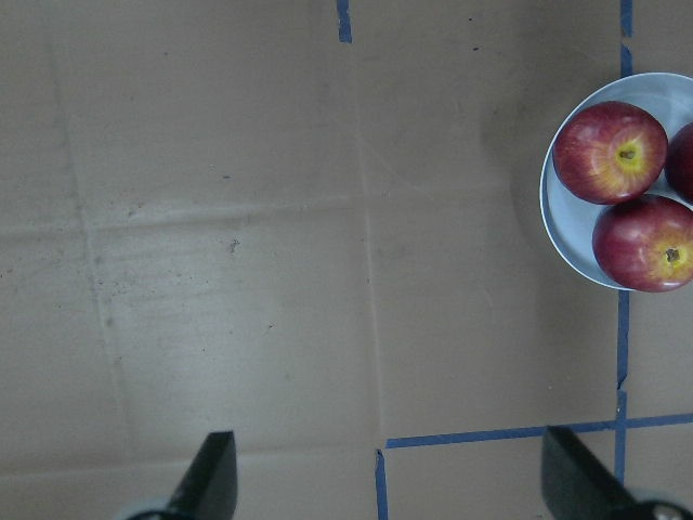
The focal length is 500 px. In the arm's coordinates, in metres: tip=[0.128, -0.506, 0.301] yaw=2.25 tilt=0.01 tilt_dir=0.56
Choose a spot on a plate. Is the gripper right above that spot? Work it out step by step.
Plate: pixel (663, 94)
Where the gripper would land: (363, 282)
Offset right in the picture: about 0.256 m
Offset up in the picture: about 0.160 m
Picture right, in the arm's axes = (cos(yaw), sin(yaw)) = (cos(2.25), sin(2.25)) = (-0.628, 0.778)
Picture up, in the arm's axes = (-sin(yaw), cos(yaw)) = (-0.778, -0.628)
Move = offset right * picture right + offset up * picture up = 0.256 * (-0.628, 0.778) + 0.160 * (-0.778, -0.628) = (-0.285, 0.099) m
Target = tip + move = (0.128, -0.506) + (-0.285, 0.099) = (-0.157, -0.407) m
Distance to move = sqrt((-0.285)^2 + 0.099^2) = 0.302 m
Lined up (within 0.02 m)? 0.302 >= 0.02, so no
